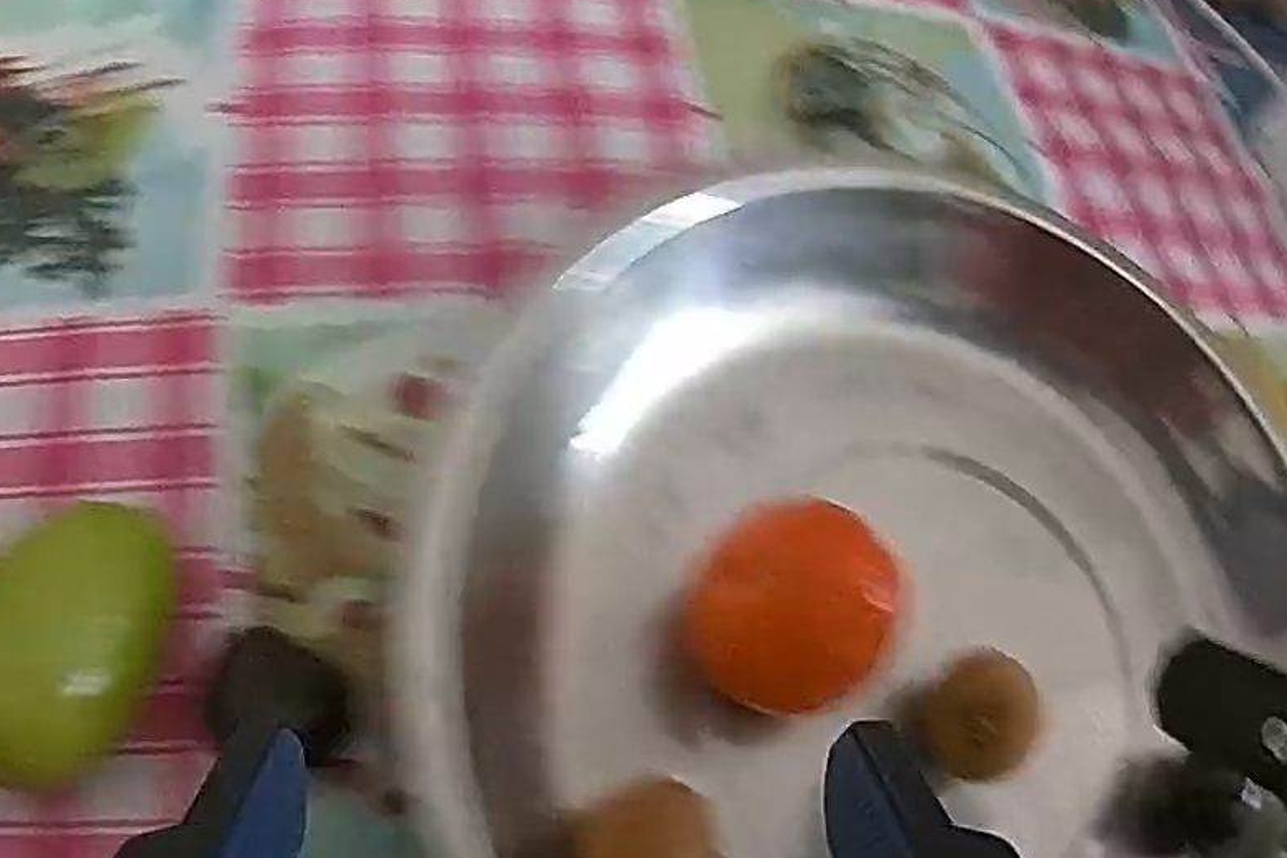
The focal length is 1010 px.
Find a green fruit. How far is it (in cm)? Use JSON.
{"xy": [37, 674], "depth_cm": 14.2}
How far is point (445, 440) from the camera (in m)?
0.171
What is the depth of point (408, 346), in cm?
21.3
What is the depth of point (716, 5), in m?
0.281
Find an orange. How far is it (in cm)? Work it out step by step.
Location: (795, 593)
Edge pixels: (713, 687), (870, 529)
Apparent size = sqrt((870 - 713)^2 + (687 - 529)^2) = 223 px
Actual size: about 4.0 cm
Depth = focal length * actual size / apparent size = 1010 * 4.0 / 223 = 18.1 cm
